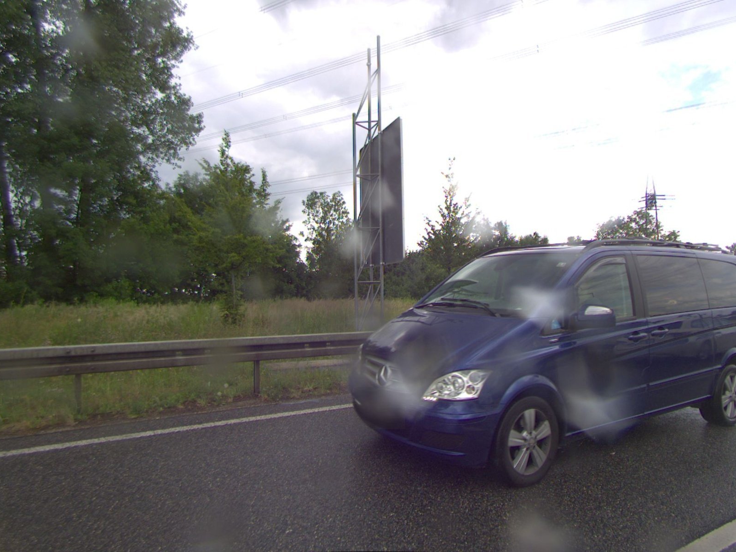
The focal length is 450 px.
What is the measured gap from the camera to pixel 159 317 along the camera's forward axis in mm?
12497

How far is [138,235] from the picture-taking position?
85.6ft

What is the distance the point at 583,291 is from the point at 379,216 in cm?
418

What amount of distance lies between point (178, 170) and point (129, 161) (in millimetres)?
11376

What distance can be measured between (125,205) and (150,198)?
1444 millimetres

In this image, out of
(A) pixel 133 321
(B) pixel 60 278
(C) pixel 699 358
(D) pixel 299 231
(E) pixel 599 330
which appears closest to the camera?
(E) pixel 599 330

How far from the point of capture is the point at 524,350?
3957 millimetres

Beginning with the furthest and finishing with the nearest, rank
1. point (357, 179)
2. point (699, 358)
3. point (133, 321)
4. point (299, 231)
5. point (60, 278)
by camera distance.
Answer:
point (299, 231)
point (60, 278)
point (133, 321)
point (357, 179)
point (699, 358)

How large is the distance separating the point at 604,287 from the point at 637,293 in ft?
8.17

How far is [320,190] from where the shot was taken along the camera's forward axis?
39.2 meters

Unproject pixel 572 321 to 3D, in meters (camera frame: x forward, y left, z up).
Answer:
(4.03, -1.83, -0.39)

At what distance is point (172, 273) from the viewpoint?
94.1ft

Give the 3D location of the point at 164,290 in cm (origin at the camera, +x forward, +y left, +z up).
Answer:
(3148, 1400, -98)

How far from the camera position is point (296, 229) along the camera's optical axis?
38.1m

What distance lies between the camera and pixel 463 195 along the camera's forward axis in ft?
61.5

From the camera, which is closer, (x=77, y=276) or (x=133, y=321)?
(x=133, y=321)

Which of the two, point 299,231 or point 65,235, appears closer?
point 65,235

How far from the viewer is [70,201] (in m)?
24.6

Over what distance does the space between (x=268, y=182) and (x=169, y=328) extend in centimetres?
532

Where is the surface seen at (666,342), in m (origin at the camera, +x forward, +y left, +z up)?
(4.28, -2.86, -0.61)

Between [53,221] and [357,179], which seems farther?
[53,221]

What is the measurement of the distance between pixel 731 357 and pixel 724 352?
93 mm

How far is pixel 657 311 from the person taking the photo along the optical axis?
4.06 metres
